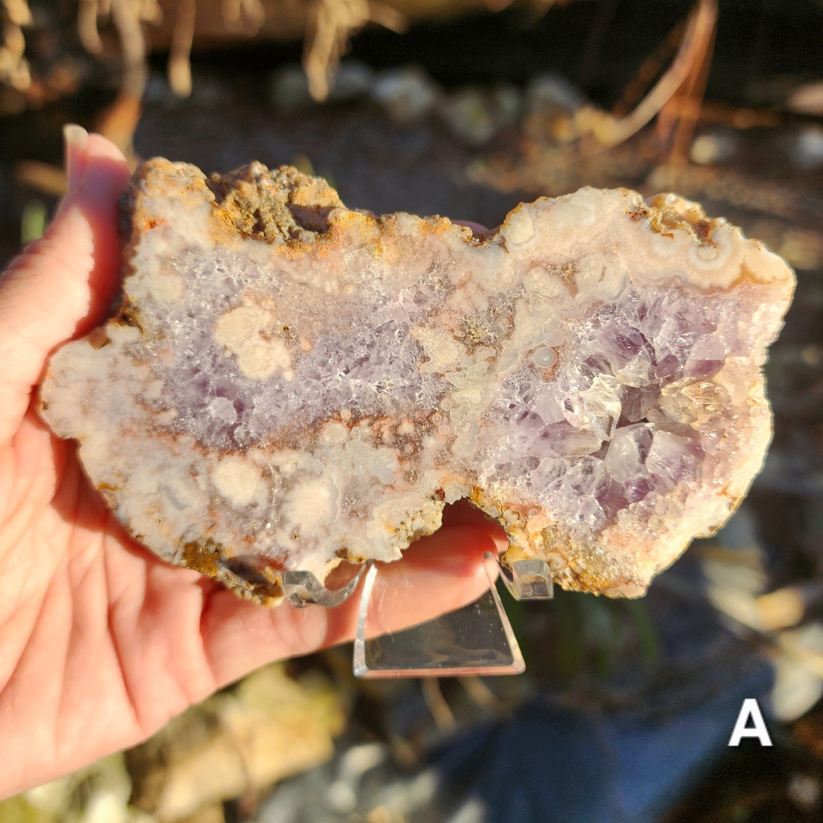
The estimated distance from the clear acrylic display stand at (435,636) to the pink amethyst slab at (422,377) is 0.062 metres.
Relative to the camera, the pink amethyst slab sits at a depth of 0.178 metres.
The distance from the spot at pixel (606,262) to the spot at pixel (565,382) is 0.023 metres.
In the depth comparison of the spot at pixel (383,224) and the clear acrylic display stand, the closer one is the spot at pixel (383,224).
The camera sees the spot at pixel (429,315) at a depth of 0.177 metres.
